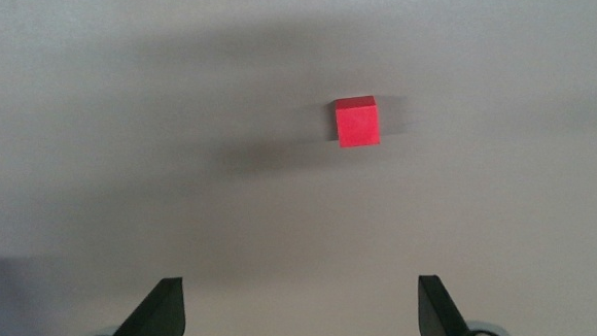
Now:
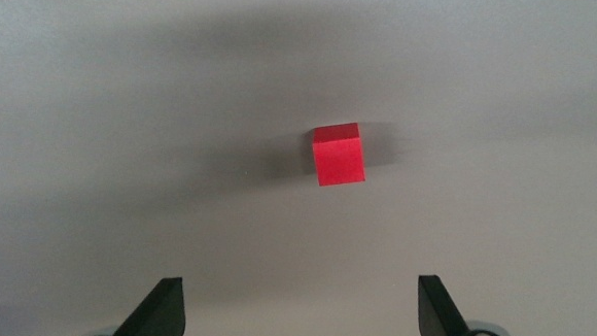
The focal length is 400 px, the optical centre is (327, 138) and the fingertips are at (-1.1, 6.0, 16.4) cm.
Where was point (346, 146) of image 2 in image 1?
[365, 113]
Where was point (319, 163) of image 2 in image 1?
[340, 126]
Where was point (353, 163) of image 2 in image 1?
[370, 128]
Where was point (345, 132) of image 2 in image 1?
[363, 101]
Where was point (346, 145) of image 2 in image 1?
[364, 112]
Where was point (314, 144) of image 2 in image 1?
[336, 111]
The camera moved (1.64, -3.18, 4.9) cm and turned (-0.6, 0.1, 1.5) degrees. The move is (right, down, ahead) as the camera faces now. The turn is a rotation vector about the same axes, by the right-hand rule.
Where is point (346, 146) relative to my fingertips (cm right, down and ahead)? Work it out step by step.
Match in image 1: (365, 113)
Lens distortion: small
Corrected for the turn = (365, 113) rotated by (0.6, -0.1, -1.5) degrees = (364, 108)
Disparity in y = 108 − 146 = -38 px
Pixels from centre = 108 − 138 = -30 px
Depth = (focal length × move down − pixels from centre × move ahead) ÷ disparity = (400 × (-3.18) − (-30) × 4.9) ÷ (-38) = (-1272 − (-147)) ÷ (-38) = -1125 ÷ (-38) = 29.6 cm
Right of the camera = (x − centre x) × depth ÷ focal length = (346 − 327) × 29.6 ÷ 400 = 1.4 cm
Down from the camera = (y − centre y) × depth ÷ focal length = (146 − 138) × 29.6 ÷ 400 = 0.6 cm
Offset = (right, down, depth) − fingertips = (1.4, 0.6, 29.6) − (-1.1, 6.0, 16.4) = (2.5, -5.4, 13.2) cm
Between the fingers? no
